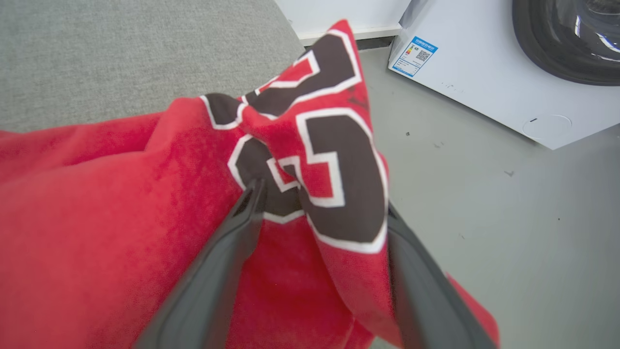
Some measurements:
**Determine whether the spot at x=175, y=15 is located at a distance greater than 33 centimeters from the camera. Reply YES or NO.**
NO

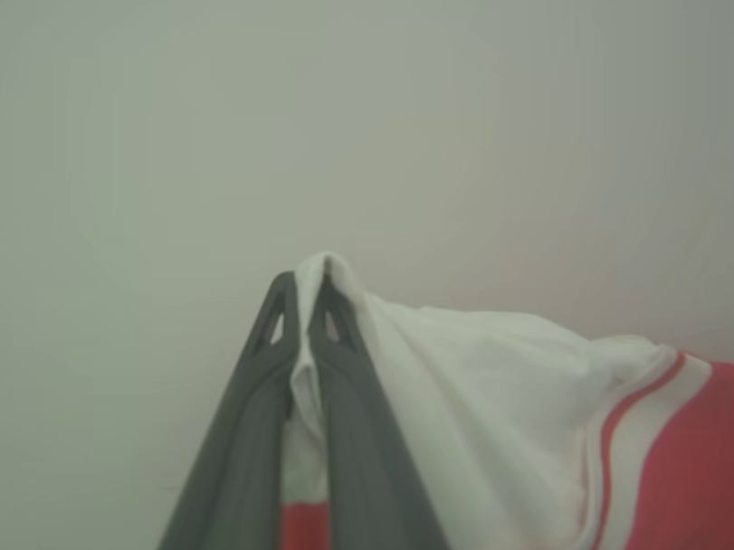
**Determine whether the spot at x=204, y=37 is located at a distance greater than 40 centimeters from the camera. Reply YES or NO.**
NO

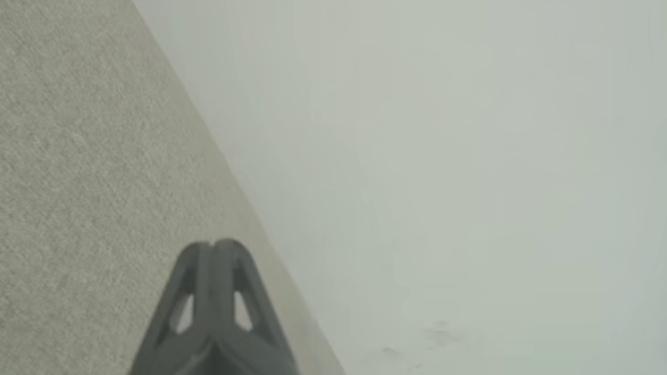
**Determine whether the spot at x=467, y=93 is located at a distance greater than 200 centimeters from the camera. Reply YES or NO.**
NO

